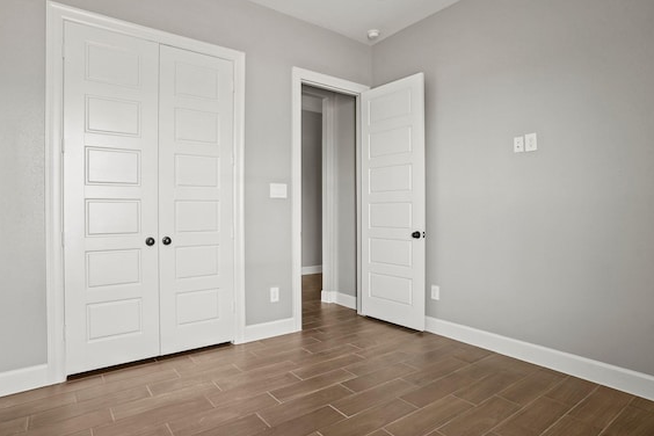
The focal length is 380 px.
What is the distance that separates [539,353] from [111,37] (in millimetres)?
3814

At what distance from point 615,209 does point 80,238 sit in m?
3.51

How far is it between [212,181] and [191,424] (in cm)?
180

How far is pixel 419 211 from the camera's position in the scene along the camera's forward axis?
3.50 meters

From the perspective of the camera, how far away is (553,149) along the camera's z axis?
271 centimetres

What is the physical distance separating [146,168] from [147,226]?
429 mm

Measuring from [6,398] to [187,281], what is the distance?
1.24 m

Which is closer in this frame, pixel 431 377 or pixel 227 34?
pixel 431 377

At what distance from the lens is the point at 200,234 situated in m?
3.08

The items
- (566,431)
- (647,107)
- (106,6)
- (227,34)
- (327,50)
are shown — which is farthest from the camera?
(327,50)

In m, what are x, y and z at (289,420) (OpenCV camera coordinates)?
(-0.20, 1.08, 2.04)

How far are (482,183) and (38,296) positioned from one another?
3.32m

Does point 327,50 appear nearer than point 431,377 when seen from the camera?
No

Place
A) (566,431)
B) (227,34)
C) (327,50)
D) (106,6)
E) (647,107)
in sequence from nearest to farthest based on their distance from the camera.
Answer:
(566,431)
(647,107)
(106,6)
(227,34)
(327,50)

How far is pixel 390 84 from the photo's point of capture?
3.76 metres

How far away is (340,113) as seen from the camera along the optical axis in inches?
183

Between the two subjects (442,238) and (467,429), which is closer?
(467,429)

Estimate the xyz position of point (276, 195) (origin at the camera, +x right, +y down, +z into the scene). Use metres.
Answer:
(-0.46, -0.21, 3.49)

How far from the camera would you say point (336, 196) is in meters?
4.69

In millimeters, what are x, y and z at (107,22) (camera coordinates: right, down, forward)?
(-1531, -1361, 2679)

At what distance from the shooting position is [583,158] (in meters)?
2.55

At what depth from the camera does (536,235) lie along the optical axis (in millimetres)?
2817

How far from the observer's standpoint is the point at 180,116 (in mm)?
2981
